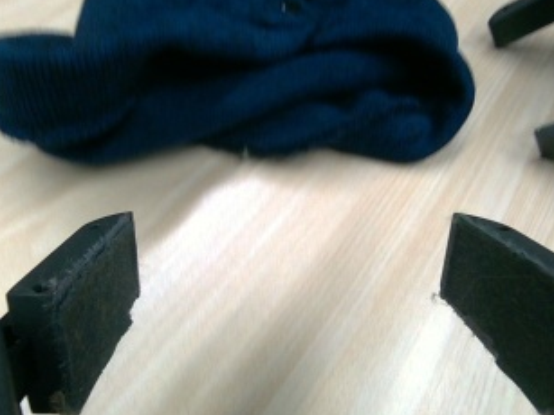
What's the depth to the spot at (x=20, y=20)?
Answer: 216 millimeters
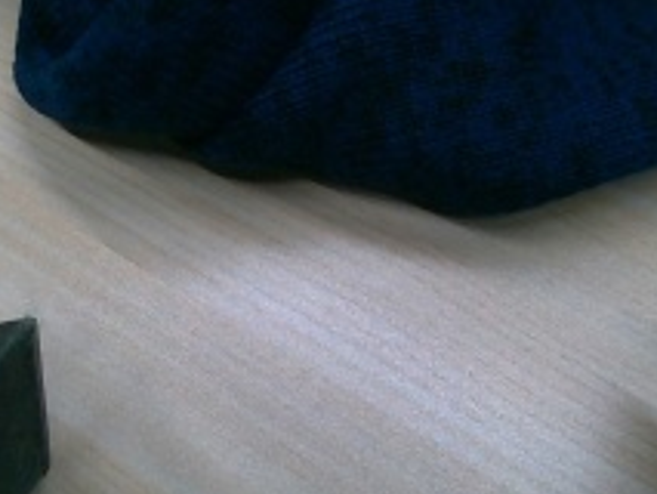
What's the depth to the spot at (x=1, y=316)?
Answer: 108 millimeters
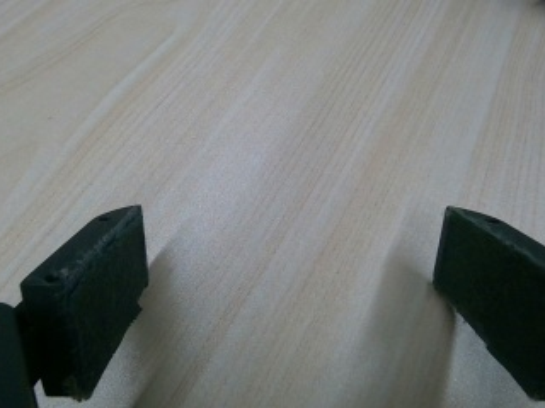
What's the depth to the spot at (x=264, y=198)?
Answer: 117 millimeters
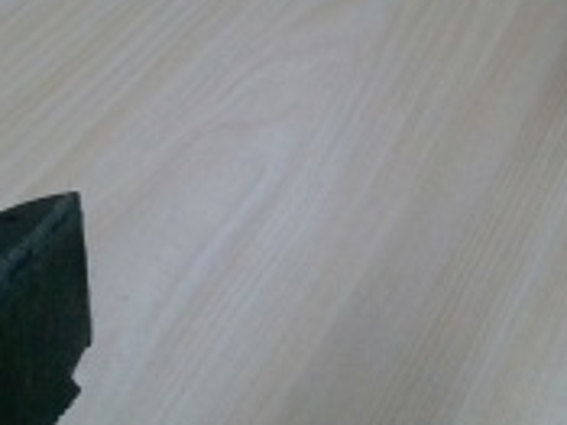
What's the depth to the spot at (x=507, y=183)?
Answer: 238 millimeters
